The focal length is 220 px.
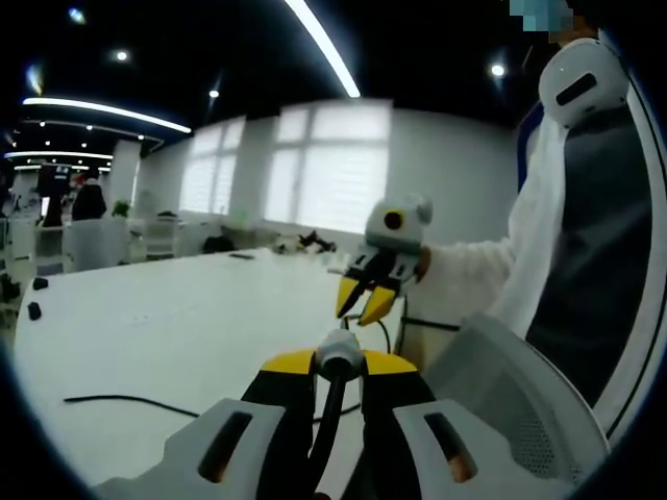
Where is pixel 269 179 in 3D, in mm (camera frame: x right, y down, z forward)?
(-918, -988, 2801)

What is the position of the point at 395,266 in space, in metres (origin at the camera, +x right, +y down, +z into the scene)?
(0.072, 0.017, 0.263)

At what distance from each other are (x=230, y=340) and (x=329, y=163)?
246.1 centimetres

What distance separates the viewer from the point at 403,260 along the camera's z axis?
10.63 inches

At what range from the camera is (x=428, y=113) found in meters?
2.106

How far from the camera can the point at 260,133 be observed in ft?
9.143

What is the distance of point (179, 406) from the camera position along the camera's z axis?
0.214m

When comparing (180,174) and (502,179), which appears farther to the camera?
(180,174)

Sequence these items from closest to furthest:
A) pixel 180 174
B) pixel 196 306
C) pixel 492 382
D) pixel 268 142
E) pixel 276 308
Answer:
pixel 492 382 → pixel 196 306 → pixel 276 308 → pixel 268 142 → pixel 180 174

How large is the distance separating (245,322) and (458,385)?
1.762ft

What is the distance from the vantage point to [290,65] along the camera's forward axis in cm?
200.2

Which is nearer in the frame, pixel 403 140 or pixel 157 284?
pixel 157 284

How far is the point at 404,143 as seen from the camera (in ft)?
7.382

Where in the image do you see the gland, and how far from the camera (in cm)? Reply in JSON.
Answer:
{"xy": [339, 353], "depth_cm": 9.4}

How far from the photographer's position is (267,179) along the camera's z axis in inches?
110.54

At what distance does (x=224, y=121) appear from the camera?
2.968 m

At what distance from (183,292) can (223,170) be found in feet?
10.087

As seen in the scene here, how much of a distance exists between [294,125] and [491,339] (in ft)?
10.280
